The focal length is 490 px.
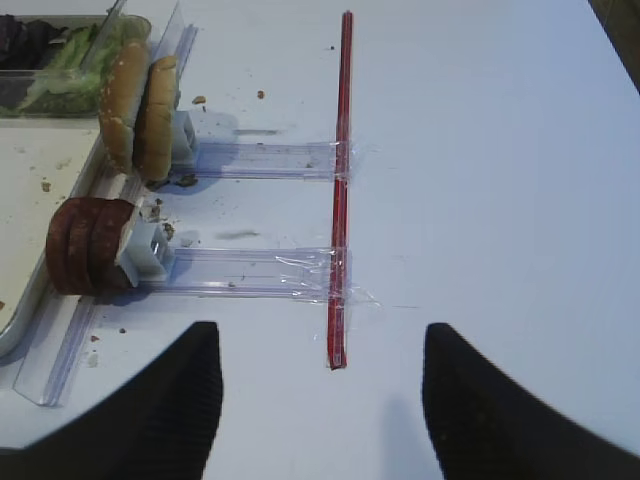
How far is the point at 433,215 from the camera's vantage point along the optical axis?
14.52 inches

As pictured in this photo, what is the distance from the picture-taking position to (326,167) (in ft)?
1.317

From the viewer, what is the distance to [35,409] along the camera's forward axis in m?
0.288

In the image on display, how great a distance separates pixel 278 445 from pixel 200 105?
0.307 meters

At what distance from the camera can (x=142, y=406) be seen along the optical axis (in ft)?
0.264

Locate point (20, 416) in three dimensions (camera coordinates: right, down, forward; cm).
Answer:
(-17.6, 11.1, 28.5)

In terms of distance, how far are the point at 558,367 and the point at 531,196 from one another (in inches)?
5.35

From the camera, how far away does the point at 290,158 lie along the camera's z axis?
16.08 inches

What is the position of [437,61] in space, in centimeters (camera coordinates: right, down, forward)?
(11.3, -16.2, 48.5)

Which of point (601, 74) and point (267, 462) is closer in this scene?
point (267, 462)

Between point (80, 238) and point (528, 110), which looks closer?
point (80, 238)

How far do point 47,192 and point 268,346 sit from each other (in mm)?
223

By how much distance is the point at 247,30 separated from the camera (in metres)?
0.525

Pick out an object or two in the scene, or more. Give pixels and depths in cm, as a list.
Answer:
- bun halves (156, 120): 32.5 cm
- tray (21, 215): 37.3 cm
- meat patties (88, 247): 28.8 cm

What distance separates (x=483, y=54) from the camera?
1.610 ft

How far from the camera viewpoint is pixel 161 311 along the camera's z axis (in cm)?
32.5

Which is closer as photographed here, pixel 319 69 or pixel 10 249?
pixel 10 249

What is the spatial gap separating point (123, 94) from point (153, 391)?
27.2cm
